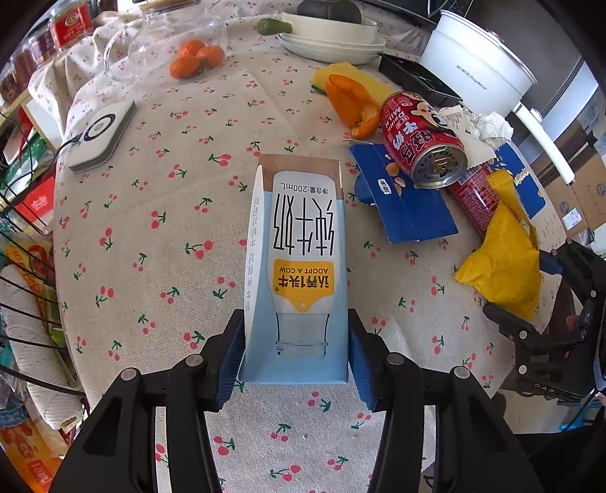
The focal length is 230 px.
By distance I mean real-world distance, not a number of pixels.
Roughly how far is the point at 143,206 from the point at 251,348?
0.128m

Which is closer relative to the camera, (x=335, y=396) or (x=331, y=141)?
(x=335, y=396)

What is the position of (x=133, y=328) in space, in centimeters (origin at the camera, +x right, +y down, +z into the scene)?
(-9.9, 4.4, 11.2)

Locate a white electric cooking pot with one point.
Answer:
(481, 64)

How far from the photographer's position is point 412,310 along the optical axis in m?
0.140

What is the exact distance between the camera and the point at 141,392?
0.057 meters

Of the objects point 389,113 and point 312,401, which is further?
point 389,113

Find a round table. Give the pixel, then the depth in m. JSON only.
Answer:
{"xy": [159, 235], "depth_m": 0.135}

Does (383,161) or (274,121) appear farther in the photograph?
(274,121)

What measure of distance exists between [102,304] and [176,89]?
0.243 m

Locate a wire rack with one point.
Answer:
[27, 235]

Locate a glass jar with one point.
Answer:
[170,38]

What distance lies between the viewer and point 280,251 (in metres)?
0.103

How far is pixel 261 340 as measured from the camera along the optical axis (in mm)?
90

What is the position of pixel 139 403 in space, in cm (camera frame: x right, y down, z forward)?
(-5.2, 4.9, 5.2)

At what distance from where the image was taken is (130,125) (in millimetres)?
167

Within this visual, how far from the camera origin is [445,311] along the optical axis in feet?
0.469

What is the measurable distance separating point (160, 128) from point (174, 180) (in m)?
0.076

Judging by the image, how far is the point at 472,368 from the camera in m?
0.128

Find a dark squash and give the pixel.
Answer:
[329,9]

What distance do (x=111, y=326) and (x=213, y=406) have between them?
0.103 m

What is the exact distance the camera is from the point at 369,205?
0.165 meters
